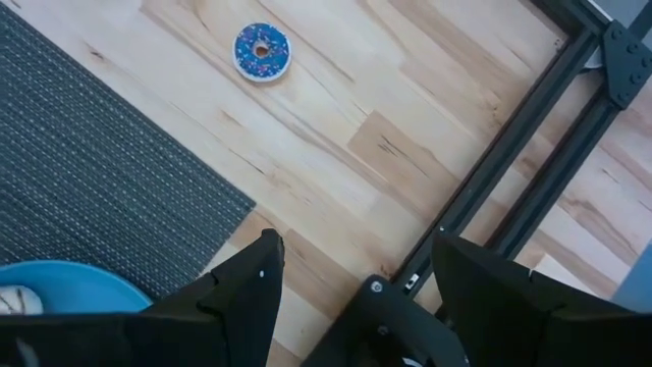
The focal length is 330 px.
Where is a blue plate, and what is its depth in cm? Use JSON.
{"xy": [75, 286], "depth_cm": 26.5}
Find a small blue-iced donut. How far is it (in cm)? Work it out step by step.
Pixel: (261, 44)
Endpoints: (262, 23), (262, 81)
Size in pixels = 81 − 23 = 58 px
True size ≈ 4.8 cm
Distance from the camera = focal length × true size ÷ size in pixels = 330 × 4.8 ÷ 58 = 27.3 cm
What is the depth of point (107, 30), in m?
0.278
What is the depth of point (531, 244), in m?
0.316
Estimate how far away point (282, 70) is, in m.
0.283
